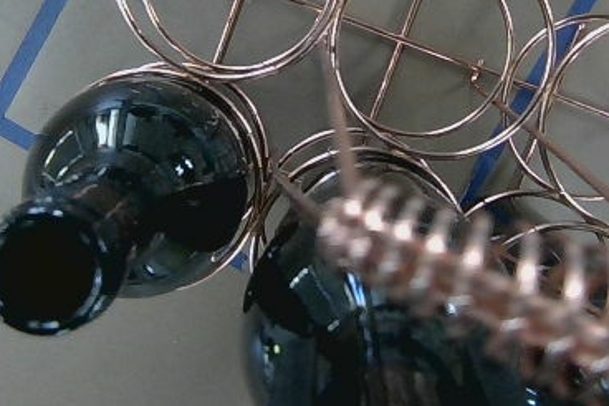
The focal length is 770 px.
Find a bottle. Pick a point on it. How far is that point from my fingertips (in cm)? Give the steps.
Where the fingertips would meet: pixel (389, 387), depth ≈ 16.0 cm
Bottle: pixel (138, 179), depth ≈ 21.3 cm
Ahead = object depth − fingertip depth = 21.3 − 16.0 = 5.3 cm
Right of the fingertips ≈ -6.6 cm
Down from the fingertips ≈ -3.8 cm
Total distance = √(ahead² + right² + down²) = √(5.3² + (-6.6)² + (-3.8)²) = 9.3 cm
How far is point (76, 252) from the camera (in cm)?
15.5
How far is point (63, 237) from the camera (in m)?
0.154
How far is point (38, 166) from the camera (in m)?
0.245
